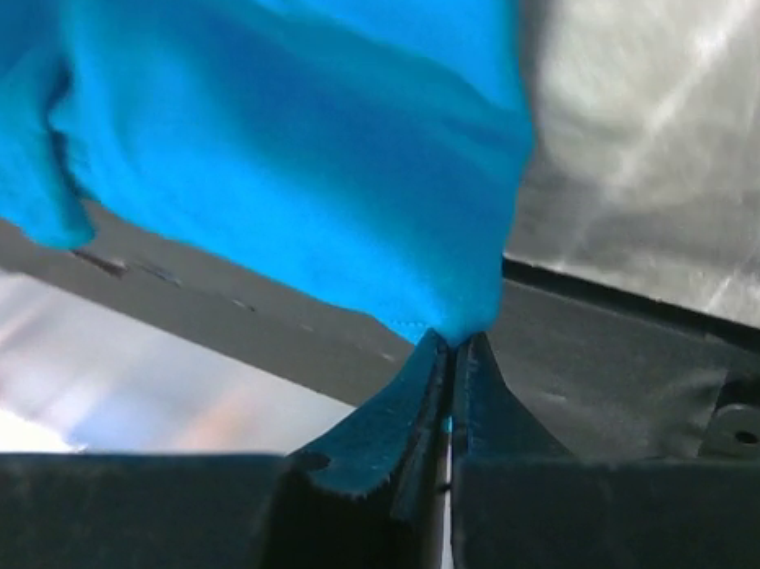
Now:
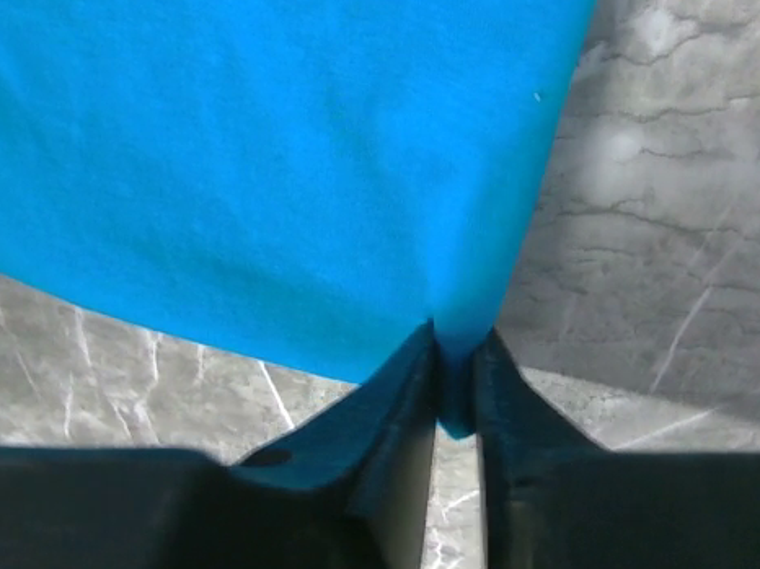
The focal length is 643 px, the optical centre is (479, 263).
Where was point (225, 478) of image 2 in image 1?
on the gripper
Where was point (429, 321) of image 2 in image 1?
moved
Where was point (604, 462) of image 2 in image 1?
on the gripper
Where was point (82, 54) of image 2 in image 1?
out of view
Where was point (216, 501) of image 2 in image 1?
on the gripper
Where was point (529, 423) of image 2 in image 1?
on the gripper
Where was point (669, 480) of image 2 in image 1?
on the gripper
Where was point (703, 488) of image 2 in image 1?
on the gripper
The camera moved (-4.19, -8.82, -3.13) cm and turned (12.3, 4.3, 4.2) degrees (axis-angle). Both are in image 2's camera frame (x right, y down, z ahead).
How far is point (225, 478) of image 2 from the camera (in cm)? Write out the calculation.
Same point in image 1: it moves with the camera, so can't triangulate
Depth by eye ≈ 3.9 cm
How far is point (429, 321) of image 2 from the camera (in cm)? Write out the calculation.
Same point in image 1: it moved, so can't triangulate
Depth by eye ≈ 14.4 cm
